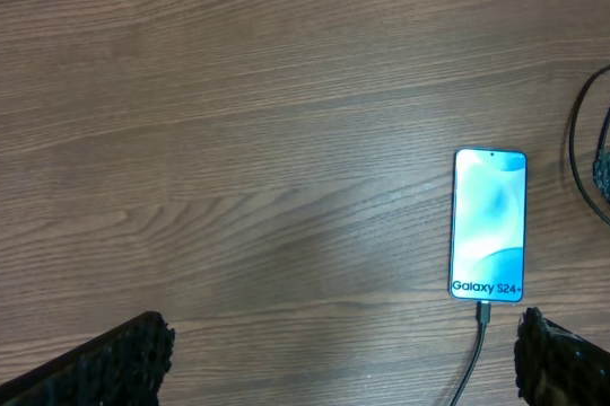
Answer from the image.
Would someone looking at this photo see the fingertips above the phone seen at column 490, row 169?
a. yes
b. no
b
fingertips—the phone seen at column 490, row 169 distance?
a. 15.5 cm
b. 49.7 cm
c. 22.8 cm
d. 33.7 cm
d
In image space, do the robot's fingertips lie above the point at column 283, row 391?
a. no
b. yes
b
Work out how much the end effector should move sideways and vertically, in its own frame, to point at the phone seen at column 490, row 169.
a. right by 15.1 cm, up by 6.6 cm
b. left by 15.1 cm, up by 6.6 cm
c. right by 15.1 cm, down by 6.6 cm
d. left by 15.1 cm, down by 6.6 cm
c
